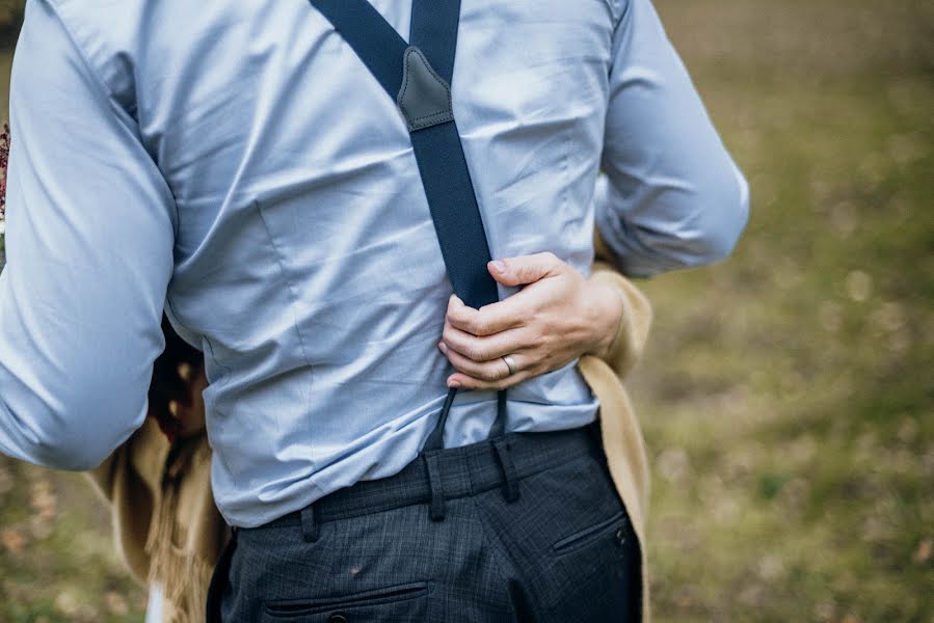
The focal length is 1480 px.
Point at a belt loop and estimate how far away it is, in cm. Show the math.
Position in the image: (506, 469)
Edge pixels: (499, 437), (514, 500)
Apparent span = √((514 − 499)² + (500 − 437)²) = 65 px
Actual span ≈ 5.2 cm
Distance = focal length × actual span / apparent span = 1480 × 5.2 / 65 = 118.4 cm
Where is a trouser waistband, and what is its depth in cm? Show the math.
Position in the image: (450, 476)
Edge pixels: (241, 529), (596, 435)
Apparent span = √((596 − 241)² + (529 − 435)²) = 367 px
Actual span ≈ 29.2 cm
Distance = focal length × actual span / apparent span = 1480 × 29.2 / 367 = 117.8 cm
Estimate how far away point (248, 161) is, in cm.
107.3
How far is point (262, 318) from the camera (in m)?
1.129
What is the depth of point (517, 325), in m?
1.200
